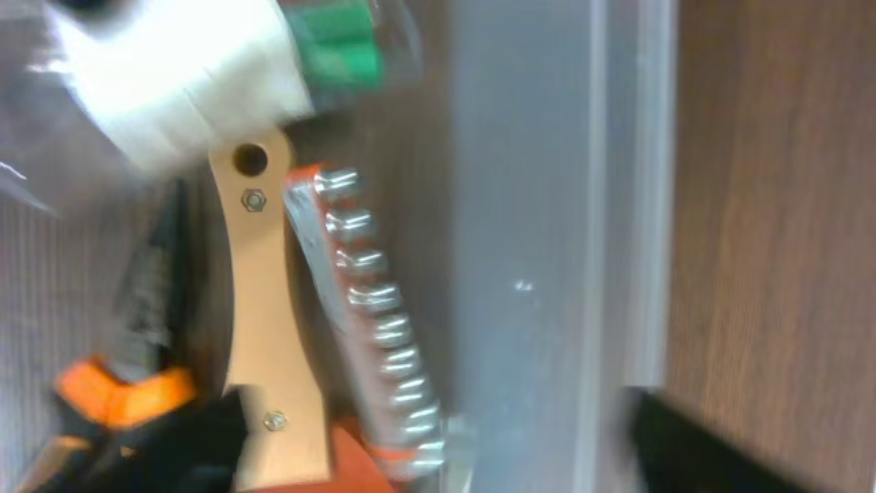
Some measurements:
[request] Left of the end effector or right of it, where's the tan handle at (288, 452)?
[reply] left
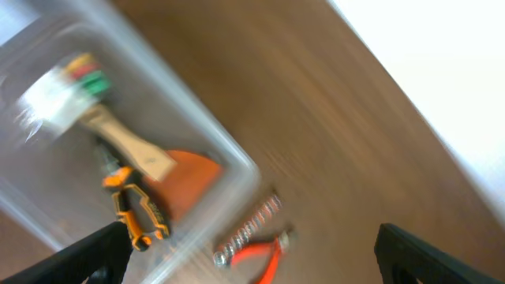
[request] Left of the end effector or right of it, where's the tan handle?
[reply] left
